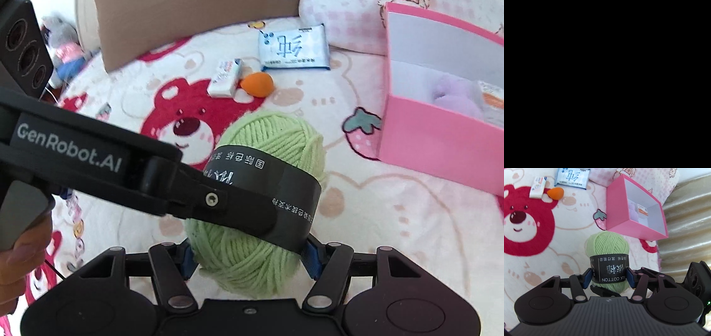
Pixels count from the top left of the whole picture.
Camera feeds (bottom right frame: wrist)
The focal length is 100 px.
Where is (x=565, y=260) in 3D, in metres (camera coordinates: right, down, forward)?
(-0.109, 0.032, 0.229)

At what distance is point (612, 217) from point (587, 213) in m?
0.080

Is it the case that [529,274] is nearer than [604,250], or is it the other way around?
[604,250]

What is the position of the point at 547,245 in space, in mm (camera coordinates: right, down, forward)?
(-152, -5, 208)

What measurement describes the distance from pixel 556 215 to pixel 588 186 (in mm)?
166

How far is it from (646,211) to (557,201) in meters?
0.408

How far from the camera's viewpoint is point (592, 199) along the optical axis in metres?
0.305

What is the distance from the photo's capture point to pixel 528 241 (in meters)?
0.177

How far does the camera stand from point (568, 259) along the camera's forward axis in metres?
0.234

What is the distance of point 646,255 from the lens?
0.441 m

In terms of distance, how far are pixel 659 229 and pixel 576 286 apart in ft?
1.556

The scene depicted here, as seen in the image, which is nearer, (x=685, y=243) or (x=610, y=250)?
(x=610, y=250)

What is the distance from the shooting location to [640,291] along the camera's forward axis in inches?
2.66

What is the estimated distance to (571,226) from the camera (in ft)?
0.835

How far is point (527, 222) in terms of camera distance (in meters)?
0.176

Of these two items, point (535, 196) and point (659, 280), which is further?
point (535, 196)

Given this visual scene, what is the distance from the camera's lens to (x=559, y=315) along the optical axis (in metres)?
0.041
